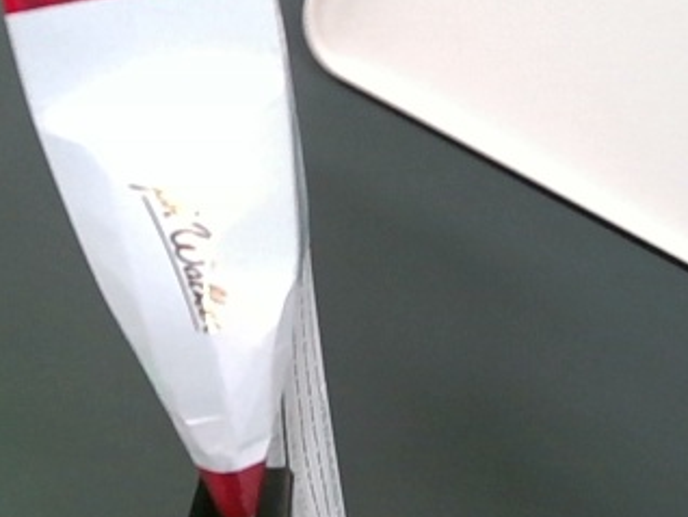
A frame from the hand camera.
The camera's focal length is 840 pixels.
Next, the distance between pixel <537, 260> and the red cookie box at <167, 154>. I need it in inches. A rough figure will do. Spell it out.
thirteen inches
Measure pixel <269, 435> to pixel <678, 57>, straight line. I need it in inches. A rough figure will do. Spell it out.
thirteen inches
Please report the distance between the lens and pixel <678, 57>. I need it in inches. A rough figure will do. Spell it out.
sixteen inches
Please tell me the depth of pixel <355, 113> as seen from the camera. I need it in inches. A rough figure will do. Spell it out.
sixteen inches
What's the distance from my viewpoint to the red cookie box at <167, 154> (inches)? A rough figure will do. Spell it out.
five inches
What's the z-distance of pixel <611, 126> from the camera (inches)? A rough figure will do. Spell it out.
sixteen inches
Pick the farther one: pixel <269, 435> or pixel <537, 260>.
pixel <537, 260>
